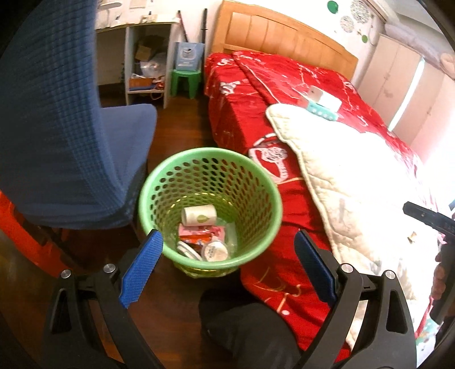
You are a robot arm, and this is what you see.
From the camera's viewpoint, the farther of the white roll-shaped container at (198, 215) and the small green stool at (186, 74) is the small green stool.
Physically, the white roll-shaped container at (198, 215) is about 9.7 cm in length.
The true width of the white roll-shaped container at (198, 215) is 5.4 cm.
The 3D distance between the small green stool at (186, 74) and the white roll-shaped container at (198, 215) comes to 138.8 cm.
The camera's distance to the green basket at (257, 181) comes out to 39.2 cm.
